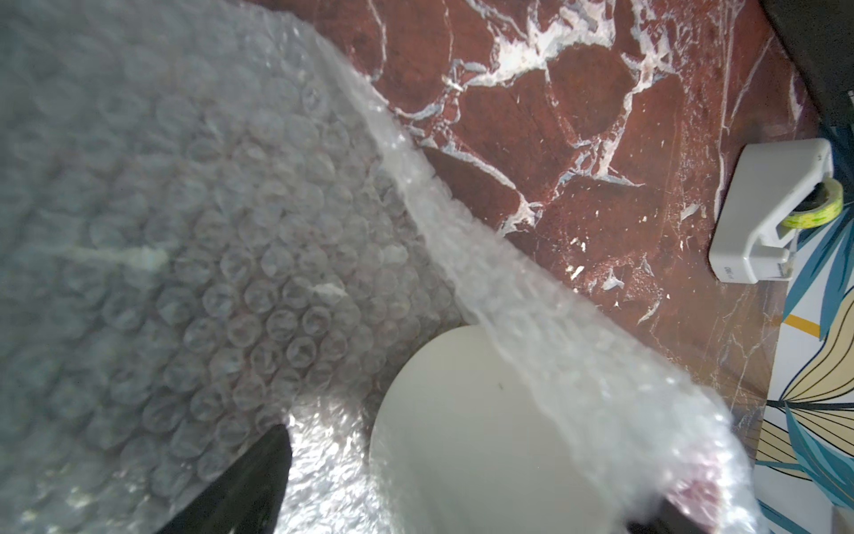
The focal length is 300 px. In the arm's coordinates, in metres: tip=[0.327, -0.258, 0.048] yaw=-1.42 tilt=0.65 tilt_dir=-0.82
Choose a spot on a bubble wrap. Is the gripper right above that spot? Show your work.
Bubble wrap: pixel (227, 281)
Where the gripper would land: (386, 390)
Error right in the picture: about -0.050 m
Error up in the picture: about 0.047 m
Picture right, in the arm's axes = (cos(yaw), sin(yaw)) = (cos(-1.42), sin(-1.42)) = (0.150, -0.989)
Picture up, in the arm's axes = (-sin(yaw), cos(yaw)) = (0.989, 0.150)
Move = error right * picture right + error up * picture up = -0.050 * (0.150, -0.989) + 0.047 * (0.989, 0.150) = (0.039, 0.057) m
Target = tip + move = (0.327, -0.258) + (0.039, 0.057) = (0.366, -0.201) m
Distance to move = sqrt(0.039^2 + 0.057^2) = 0.069 m
Lined up (within 0.02 m)? 0.069 >= 0.02, so no
